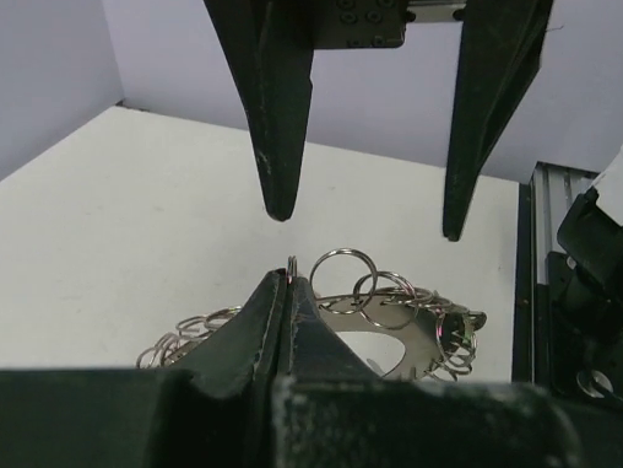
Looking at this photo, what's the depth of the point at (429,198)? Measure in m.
0.66 m.

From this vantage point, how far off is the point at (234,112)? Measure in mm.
844 mm.

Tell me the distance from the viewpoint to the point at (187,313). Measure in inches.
20 in.

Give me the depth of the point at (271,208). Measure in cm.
17 cm.

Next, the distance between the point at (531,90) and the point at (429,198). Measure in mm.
205 mm.

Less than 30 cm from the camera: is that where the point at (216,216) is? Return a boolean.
False

